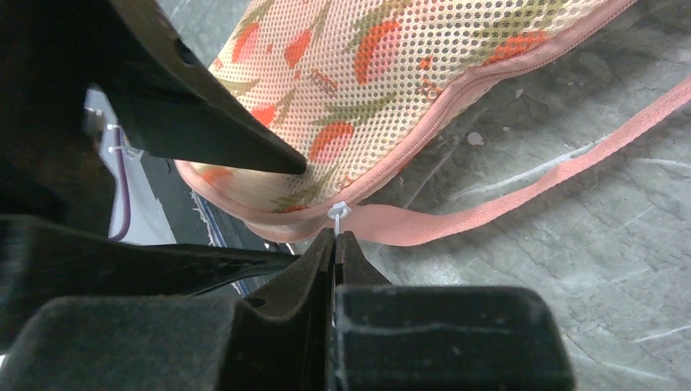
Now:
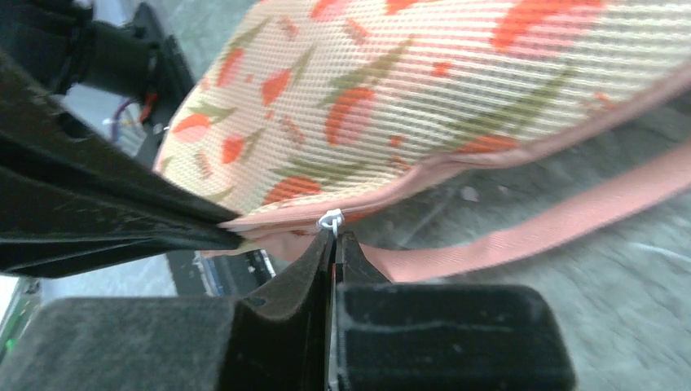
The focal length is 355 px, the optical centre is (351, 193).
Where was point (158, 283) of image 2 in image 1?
hidden
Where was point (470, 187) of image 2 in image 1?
[475, 132]
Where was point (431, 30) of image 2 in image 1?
out of view
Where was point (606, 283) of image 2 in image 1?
[612, 199]
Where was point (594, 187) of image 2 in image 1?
[592, 114]
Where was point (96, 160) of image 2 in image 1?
moved
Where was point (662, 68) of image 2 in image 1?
out of view
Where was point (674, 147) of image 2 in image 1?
[662, 65]
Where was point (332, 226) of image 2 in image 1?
moved
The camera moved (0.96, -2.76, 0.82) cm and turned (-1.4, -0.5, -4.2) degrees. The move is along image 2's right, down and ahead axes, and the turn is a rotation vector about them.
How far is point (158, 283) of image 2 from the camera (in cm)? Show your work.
In image 1: hidden, so can't triangulate
Estimated depth: about 33.6 cm
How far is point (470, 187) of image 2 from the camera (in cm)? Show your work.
In image 1: (475, 132)
Lens distortion: small
Without the rotation = (475, 132) rotated by (1.4, 0.5, 4.2) degrees = (484, 132)
Parallax in y = 132 - 187 = -55 px
Pixels from centre = 132 - 193 = -61 px
Depth = (focal length * move down - pixels from centre * move ahead) / parallax = (355 * (-2.76) - (-61) * 0.82) / (-55) = (-979.8 - (-50.02)) / (-55) = -929.78 / (-55) = 16.9 cm
